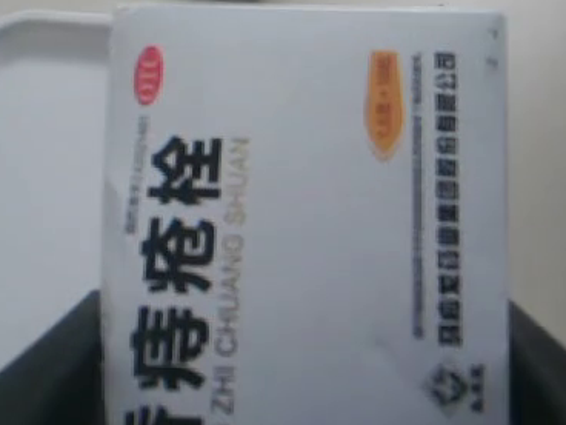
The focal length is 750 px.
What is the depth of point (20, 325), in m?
0.265
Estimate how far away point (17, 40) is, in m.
0.338
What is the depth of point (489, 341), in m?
0.090
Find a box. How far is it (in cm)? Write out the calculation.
Pixel: (306, 194)
Opposite edges: (103, 276), (506, 276)
Apparent size = 506 - 103 = 403 px
Actual size ~ 4.9 cm
Depth = focal length * actual size / apparent size = 750 * 4.9 / 403 = 9.1 cm
